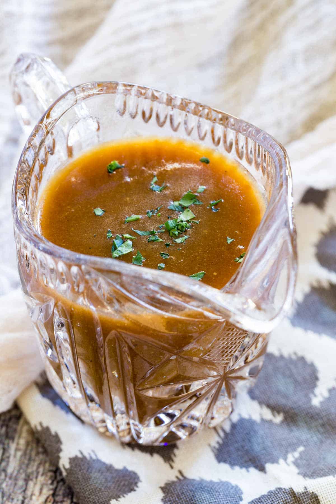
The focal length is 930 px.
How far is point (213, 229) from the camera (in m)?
0.298
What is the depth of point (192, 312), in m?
0.268
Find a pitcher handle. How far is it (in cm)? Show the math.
Location: (35, 88)
Edge pixels: (27, 133), (41, 56)
Apparent size = √((41 - 27)² + (133 - 56)²) = 78 px
Actual size ≈ 2.8 cm
Depth = focal length × actual size / apparent size = 930 × 2.8 / 78 = 33.4 cm
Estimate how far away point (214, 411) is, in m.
0.318
